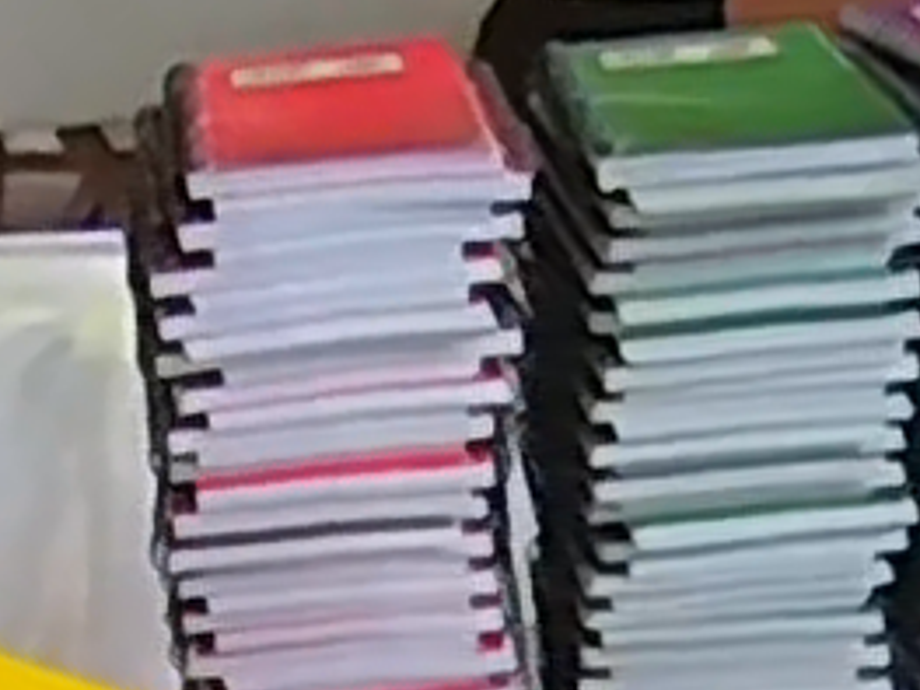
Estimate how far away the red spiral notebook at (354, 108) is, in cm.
59.5
